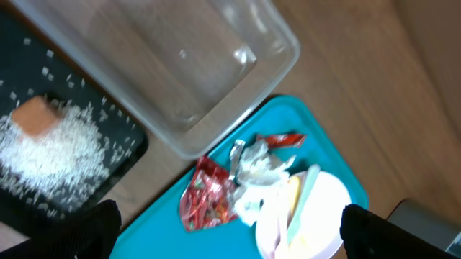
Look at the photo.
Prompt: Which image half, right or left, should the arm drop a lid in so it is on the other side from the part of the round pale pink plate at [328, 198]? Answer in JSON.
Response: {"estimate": "left"}

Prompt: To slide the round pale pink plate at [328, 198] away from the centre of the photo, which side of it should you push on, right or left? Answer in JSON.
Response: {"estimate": "left"}

